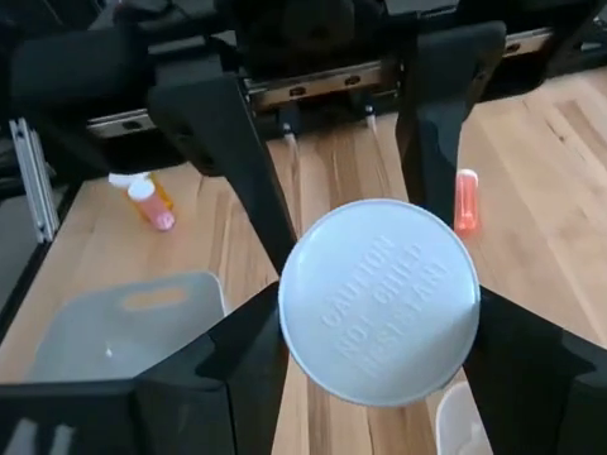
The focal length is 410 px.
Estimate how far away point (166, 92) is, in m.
0.120
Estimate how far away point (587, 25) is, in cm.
14.4
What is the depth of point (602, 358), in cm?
6.4
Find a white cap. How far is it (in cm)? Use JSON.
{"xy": [378, 285], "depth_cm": 8.9}
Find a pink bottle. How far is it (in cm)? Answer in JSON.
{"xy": [143, 194], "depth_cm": 43.0}
